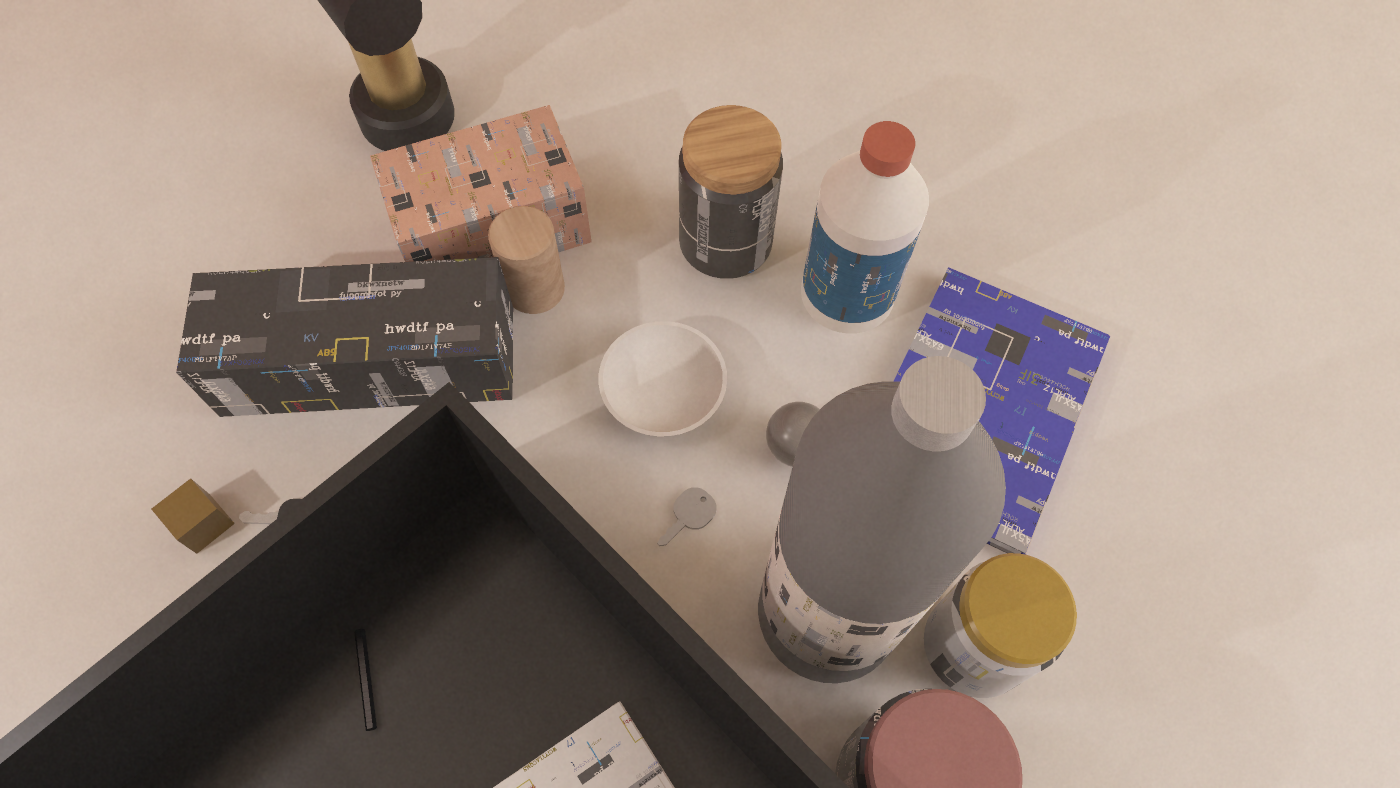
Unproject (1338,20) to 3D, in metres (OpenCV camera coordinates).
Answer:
(0.535, -0.313, 0.860)

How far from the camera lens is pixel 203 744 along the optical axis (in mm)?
595

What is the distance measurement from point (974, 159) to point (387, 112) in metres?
0.445

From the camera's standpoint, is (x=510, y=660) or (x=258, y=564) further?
(x=510, y=660)

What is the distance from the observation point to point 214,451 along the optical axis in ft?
2.223

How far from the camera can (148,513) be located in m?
0.658

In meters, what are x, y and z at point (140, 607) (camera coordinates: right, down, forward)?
(-0.345, 0.132, 0.632)

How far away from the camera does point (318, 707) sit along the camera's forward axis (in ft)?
1.985

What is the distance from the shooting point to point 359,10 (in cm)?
65.9

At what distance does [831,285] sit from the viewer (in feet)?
2.223

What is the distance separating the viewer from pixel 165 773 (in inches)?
23.15

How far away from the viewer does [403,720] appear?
23.72 inches

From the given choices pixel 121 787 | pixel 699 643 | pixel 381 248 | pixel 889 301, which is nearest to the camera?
pixel 699 643

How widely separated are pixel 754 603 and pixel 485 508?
0.182 metres

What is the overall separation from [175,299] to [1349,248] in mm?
854

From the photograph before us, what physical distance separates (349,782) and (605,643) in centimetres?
16.4

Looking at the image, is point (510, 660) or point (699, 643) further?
point (510, 660)
